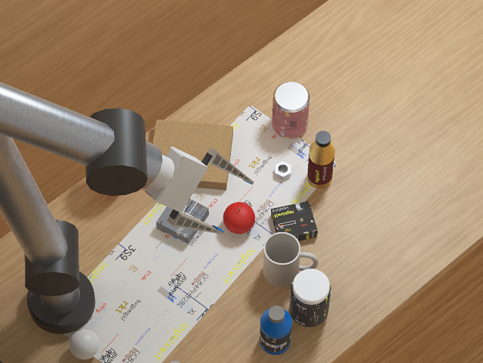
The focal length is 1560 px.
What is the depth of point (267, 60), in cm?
331.6
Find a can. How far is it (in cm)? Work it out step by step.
Position in the image: (290, 110)
Edge pixels: (273, 109), (308, 111)
Size in the image = √((308 - 273)² + (111 - 109)²) = 35 px
True size ≈ 7.1 cm
Depth = focal length · true size / size in the image = 1560 · 7.1 / 35 = 316.5 cm
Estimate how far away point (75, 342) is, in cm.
293.5
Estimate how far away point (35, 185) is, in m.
2.64
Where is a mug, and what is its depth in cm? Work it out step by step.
Position in the image: (284, 259)
Edge pixels: (265, 242), (297, 274)
Size in the image = √((297 - 265)² + (274 - 242)²) = 45 px
True size ≈ 9.0 cm
Depth = focal length · true size / size in the image = 1560 · 9.0 / 45 = 312.0 cm
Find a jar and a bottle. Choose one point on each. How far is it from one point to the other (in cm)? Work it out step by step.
Jar: pixel (309, 298), depth ≈ 291.4 cm
Bottle: pixel (321, 161), depth ≈ 306.7 cm
Difference across the image ≈ 25.8 cm
Depth difference = 306.7 - 291.4 = 15.3 cm
Distance = √(difference across the image² + depth difference²) = √(25.8² + 15.3²) = 30.0 cm
